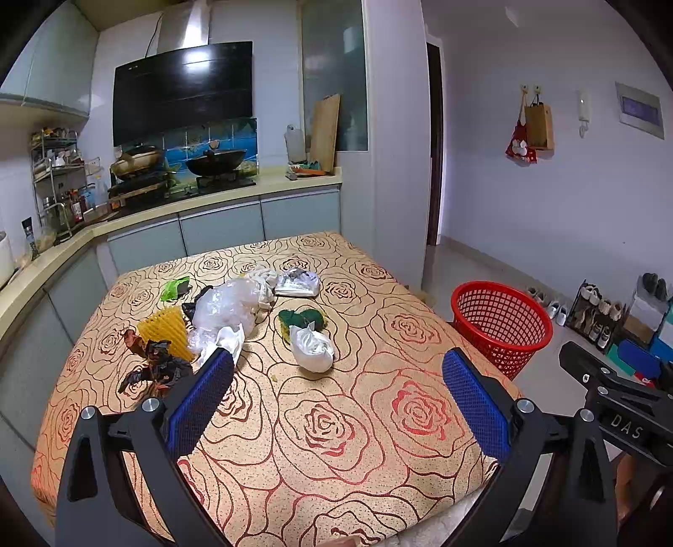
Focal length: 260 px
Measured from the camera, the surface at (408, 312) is 39.1 centimeters away.
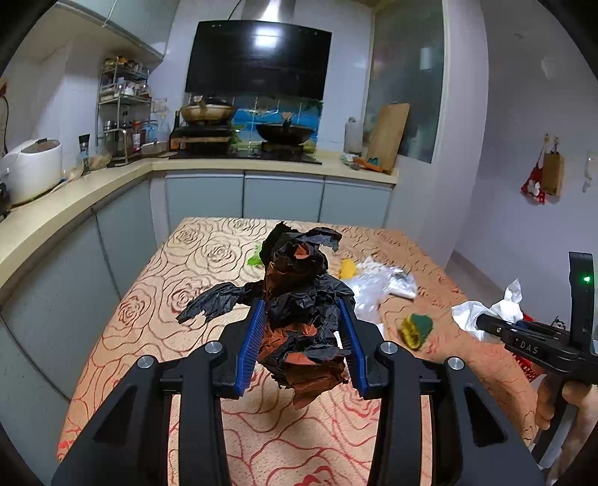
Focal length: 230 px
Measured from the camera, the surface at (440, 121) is 72.1 centimeters away.
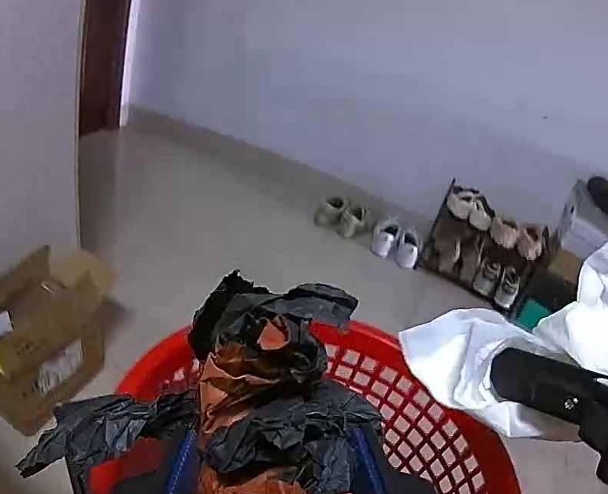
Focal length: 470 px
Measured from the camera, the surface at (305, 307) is 12.4 centimeters away.
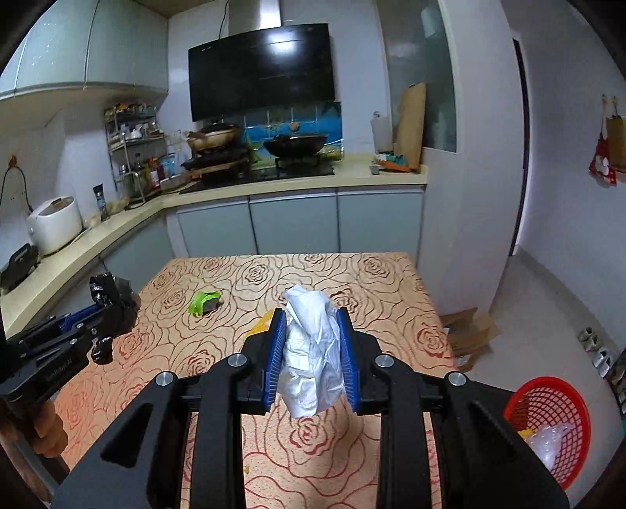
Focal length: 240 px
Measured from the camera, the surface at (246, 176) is 107.4 centimeters away.
